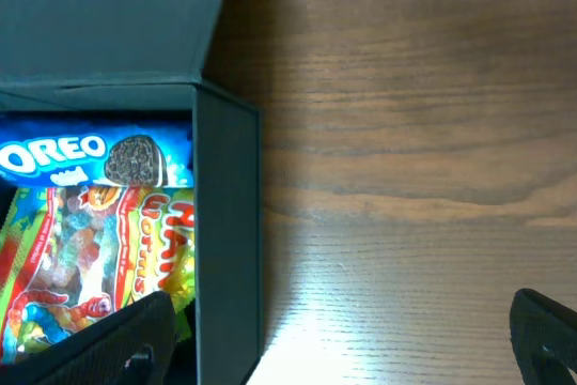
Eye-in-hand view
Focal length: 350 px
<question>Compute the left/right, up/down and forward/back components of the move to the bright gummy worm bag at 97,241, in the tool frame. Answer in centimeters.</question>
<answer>left by 16.4 cm, down by 5.7 cm, forward by 12.5 cm</answer>
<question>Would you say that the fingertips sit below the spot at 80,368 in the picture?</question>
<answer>no</answer>
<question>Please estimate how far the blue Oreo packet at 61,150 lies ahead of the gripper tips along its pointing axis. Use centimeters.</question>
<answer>approximately 13.2 cm</answer>
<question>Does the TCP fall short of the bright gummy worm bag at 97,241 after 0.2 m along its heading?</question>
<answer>no</answer>
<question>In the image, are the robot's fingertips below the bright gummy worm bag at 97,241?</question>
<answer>yes</answer>
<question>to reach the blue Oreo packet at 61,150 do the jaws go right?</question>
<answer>no</answer>
